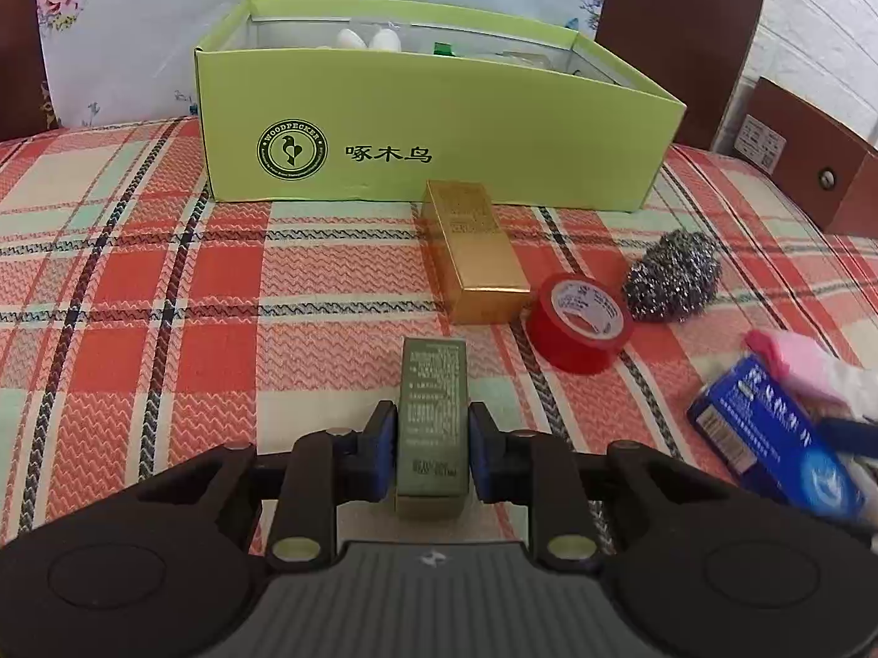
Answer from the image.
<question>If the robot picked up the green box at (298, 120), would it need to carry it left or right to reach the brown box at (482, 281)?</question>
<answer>right</answer>
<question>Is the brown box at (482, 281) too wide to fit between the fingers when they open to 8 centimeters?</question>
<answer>no</answer>
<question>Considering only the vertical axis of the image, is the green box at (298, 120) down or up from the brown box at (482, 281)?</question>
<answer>up</answer>
